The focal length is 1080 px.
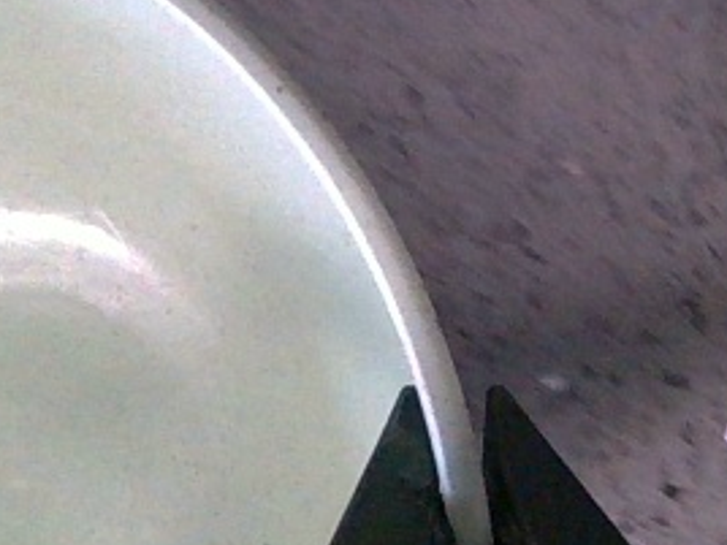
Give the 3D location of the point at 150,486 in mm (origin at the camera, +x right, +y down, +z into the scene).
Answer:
(-27, 27, 140)

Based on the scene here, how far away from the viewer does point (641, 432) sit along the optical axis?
17.0 cm

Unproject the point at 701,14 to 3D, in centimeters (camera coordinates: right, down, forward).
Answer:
(5.5, -4.2, 17.3)

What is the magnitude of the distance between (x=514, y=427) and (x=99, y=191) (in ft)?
0.220

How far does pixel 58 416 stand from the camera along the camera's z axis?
0.470 ft

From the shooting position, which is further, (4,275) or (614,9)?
(614,9)

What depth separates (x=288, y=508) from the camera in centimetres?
13.3

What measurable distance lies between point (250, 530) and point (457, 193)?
0.070 meters

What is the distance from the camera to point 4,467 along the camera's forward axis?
144 mm

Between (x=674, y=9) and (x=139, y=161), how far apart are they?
0.095 meters

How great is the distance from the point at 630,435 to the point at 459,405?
0.292 feet

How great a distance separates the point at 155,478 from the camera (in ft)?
0.460

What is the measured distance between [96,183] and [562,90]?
8.1 centimetres

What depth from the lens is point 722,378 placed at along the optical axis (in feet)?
0.550

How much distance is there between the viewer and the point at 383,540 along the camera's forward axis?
0.080 m

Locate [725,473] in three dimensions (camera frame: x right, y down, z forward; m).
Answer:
(0.054, 0.030, 0.166)

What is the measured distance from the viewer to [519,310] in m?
0.176

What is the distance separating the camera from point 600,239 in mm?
174
